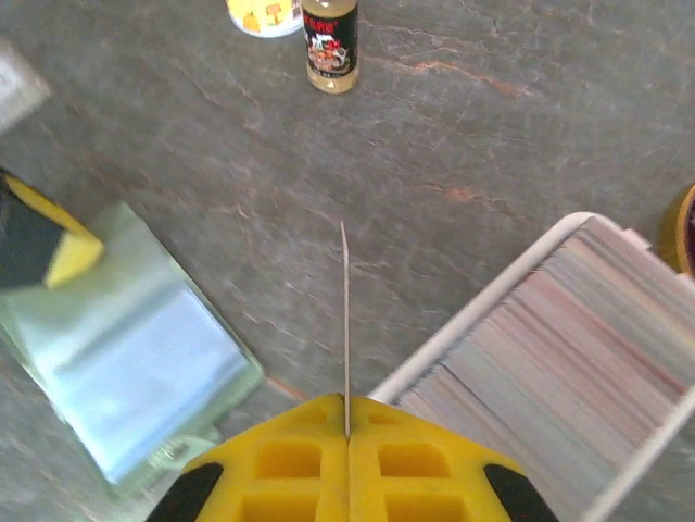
The distance between the lens and point x=164, y=483 is 9.2 inches.
The distance between the lens and point x=250, y=296 is 10.6 inches.
The distance between the lens and point x=373, y=161 is 11.8 inches.
The distance between the lens and point x=158, y=159 is 12.0 inches.
The distance between the lens and point x=516, y=127 is 12.1 inches.
The distance between the lens and point x=23, y=29 is 13.7 inches.
In this image, the depth of point x=666, y=315 is roughly 8.0 inches.
Taking depth into account, point x=373, y=161 and point x=516, y=127 are 4.3 inches apart.
